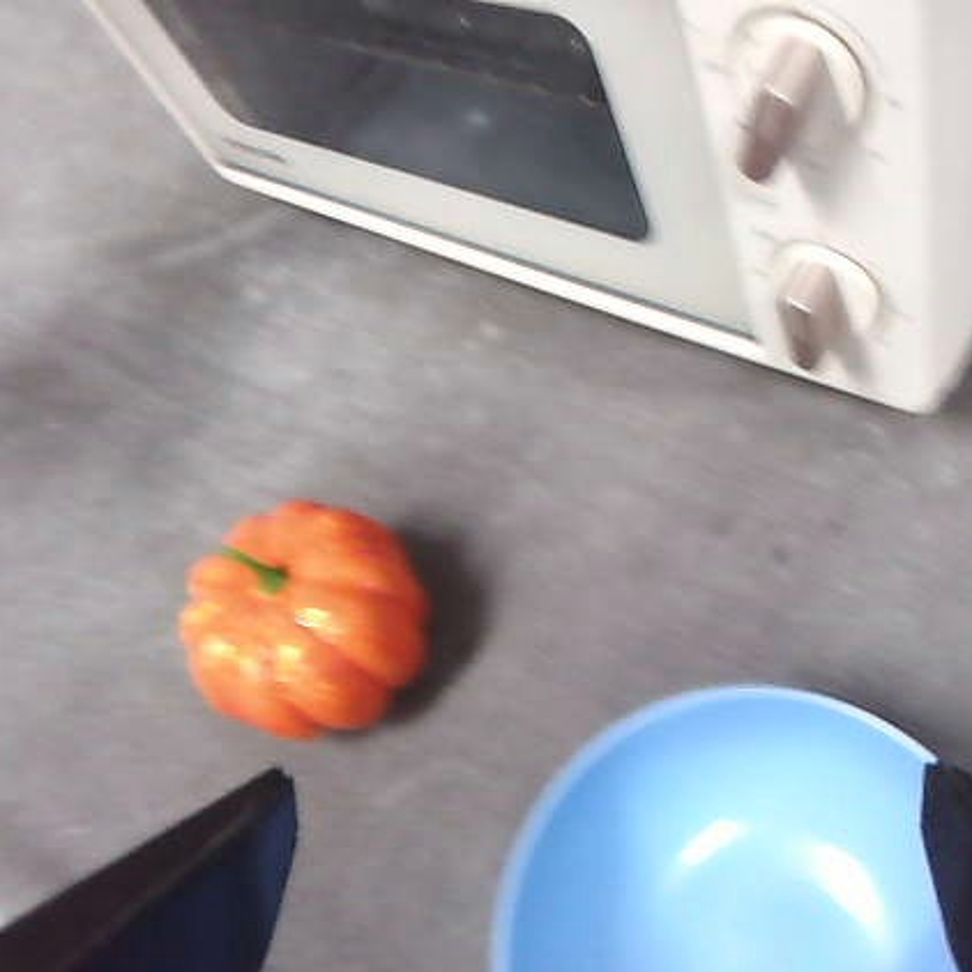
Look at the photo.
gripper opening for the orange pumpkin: 8 cm
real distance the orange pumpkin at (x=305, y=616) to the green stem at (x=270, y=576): 2 cm
